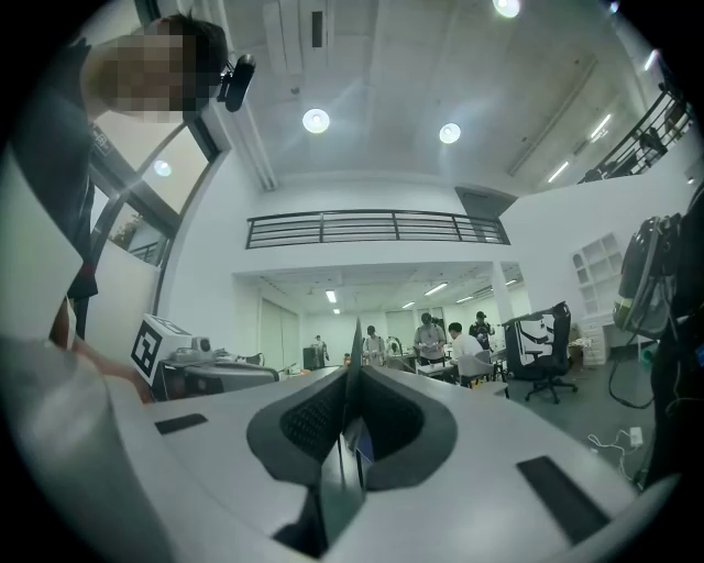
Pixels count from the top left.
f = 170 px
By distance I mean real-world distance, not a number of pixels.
Query: Checking: how far is the point at (459,274) from the point at (238,244)?
Result: It comes to 5.97 meters.
Query: Camera distance of the point at (307,241)?
Result: It's roughly 3.45 meters from the lens.
Query: What is the distance between the camera and the point at (339,310)?
Result: Approximately 6.95 meters.
Query: For this image, is the camera closer to the point at (459,274) or not, when compared with the point at (243,288)?
Result: No.
